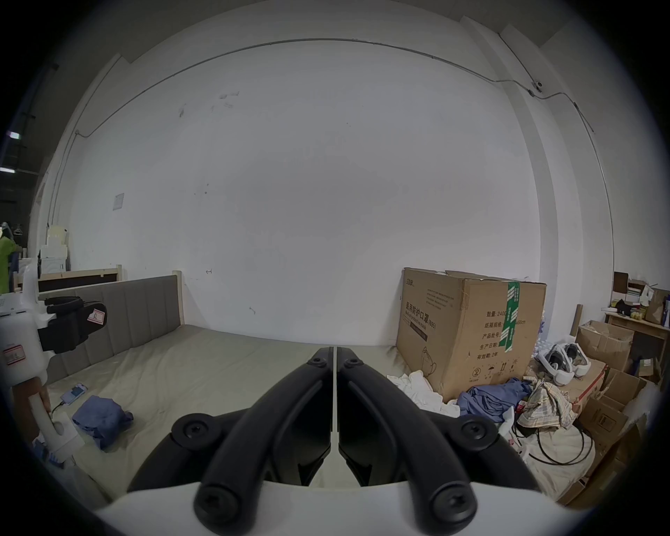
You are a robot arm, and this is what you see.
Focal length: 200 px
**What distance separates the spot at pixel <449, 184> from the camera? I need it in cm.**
Its depth is about 113.7 centimetres.

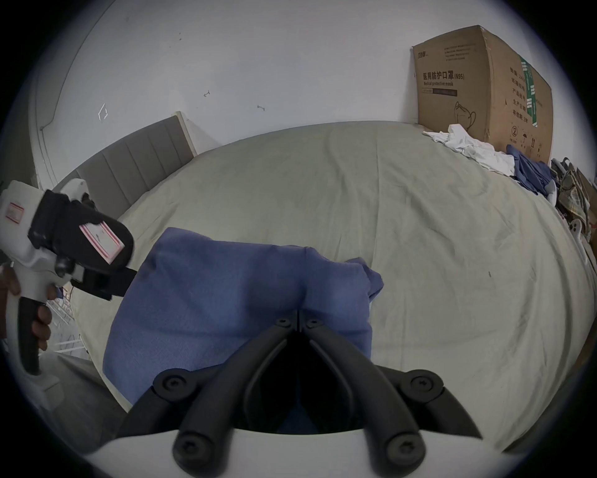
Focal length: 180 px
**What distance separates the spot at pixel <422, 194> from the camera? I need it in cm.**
Its depth is about 21.4 centimetres.

